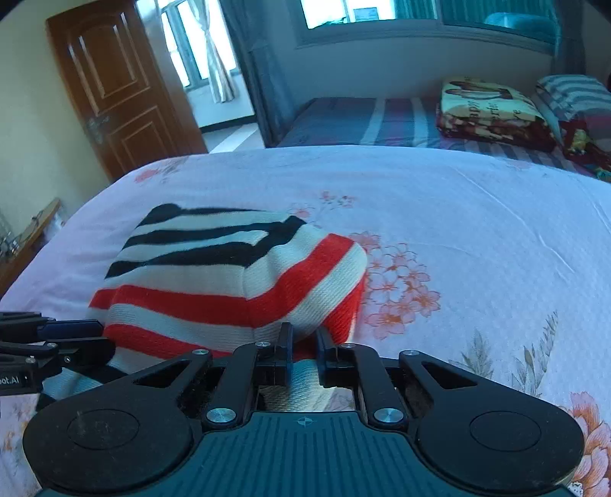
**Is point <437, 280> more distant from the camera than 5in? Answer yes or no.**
Yes.

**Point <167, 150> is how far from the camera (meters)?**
1.761m, roughly.

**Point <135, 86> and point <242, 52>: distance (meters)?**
The distance is about 0.807m.

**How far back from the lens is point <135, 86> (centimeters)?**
That's 137.8cm.

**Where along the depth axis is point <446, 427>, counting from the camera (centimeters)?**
It's 4.9cm away.

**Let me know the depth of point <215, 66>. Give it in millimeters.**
Somewhere near 2552mm.

